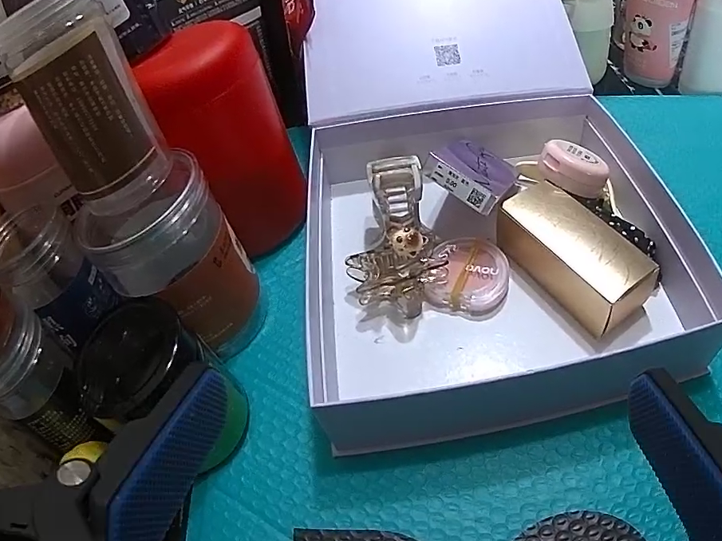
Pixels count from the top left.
Can I get the width of the gold box located at (595, 275)?
=> 2.1in
Compare the depth of the pink compact located at (471, 286) and the lilac gift box located at (440, 37). Which is farther?
=> The lilac gift box
Width of the pink compact located at (471, 286) please.
=> 1.7in
For the log: distance between the red canister located at (206, 88) and the gold box located at (595, 275)?
=> 9.7in
Need depth of the red canister located at (206, 88) from the camera.
=> 10.0in
